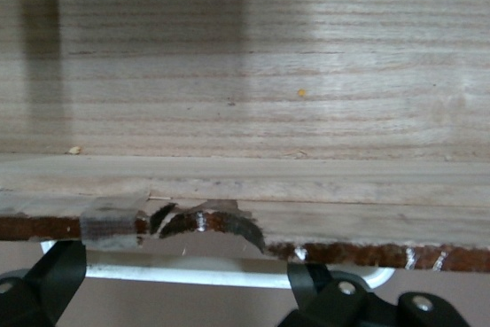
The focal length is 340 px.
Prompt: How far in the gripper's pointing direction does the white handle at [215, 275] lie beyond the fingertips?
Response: 1.7 inches

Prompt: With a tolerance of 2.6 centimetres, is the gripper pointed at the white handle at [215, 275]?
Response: No

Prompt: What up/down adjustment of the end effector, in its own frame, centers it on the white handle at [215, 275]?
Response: Down: 1.5 inches

